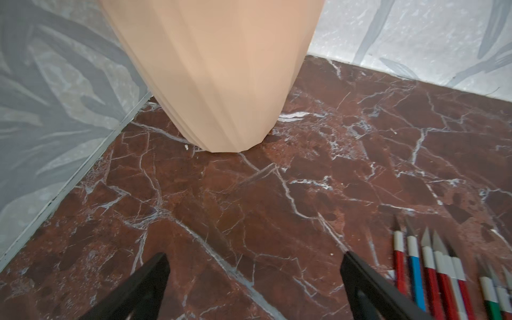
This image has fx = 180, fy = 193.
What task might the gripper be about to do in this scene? possibly picking up a slim pointed tool
Is the tool tip closer to the beige flower pot at pixel (x=215, y=68) or the knives at pixel (x=432, y=277)? Answer in a sentence. The hand is nearer to either the beige flower pot at pixel (x=215, y=68) or the knives at pixel (x=432, y=277), and that one is the beige flower pot.
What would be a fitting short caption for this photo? Gripper above a marbled surface with colorful pointed tools
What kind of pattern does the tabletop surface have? marble-like pale veins on reddish brown
